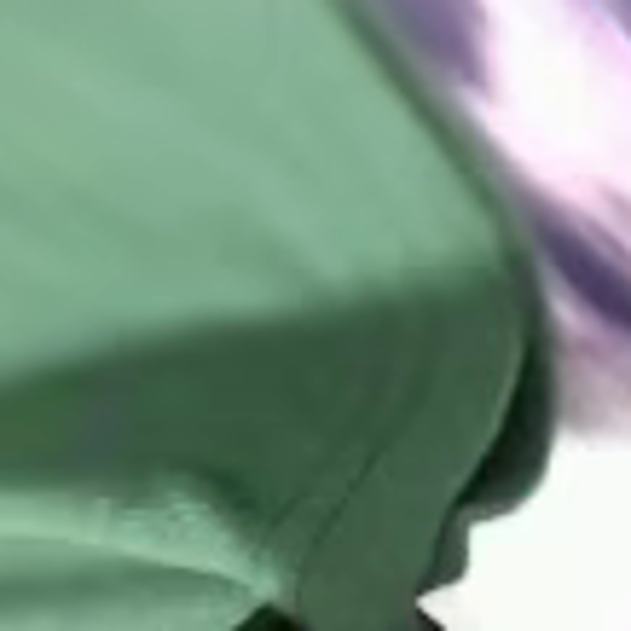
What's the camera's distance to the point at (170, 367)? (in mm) About 224 millimeters from the camera.
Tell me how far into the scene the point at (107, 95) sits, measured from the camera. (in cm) Roughly 19.2 centimeters.
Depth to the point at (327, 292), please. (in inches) It's 8.0 inches away.
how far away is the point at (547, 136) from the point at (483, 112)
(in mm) Around 9 millimeters, point to point.
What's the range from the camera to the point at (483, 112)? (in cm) I'd estimate 17.4 centimeters.
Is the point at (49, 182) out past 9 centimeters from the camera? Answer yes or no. yes
